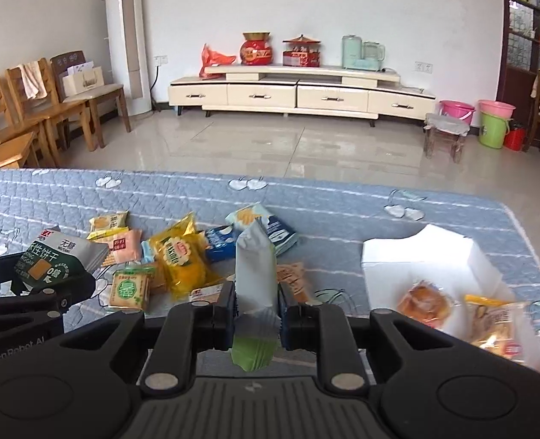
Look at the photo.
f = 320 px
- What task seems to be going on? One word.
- Sorting
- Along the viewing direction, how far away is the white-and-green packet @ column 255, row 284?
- 0.12 m
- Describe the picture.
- A black gripper holds a pale packet over a table scattered with colorful packets, with a room of furniture behind it.
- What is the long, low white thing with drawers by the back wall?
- It is a low cabinet.
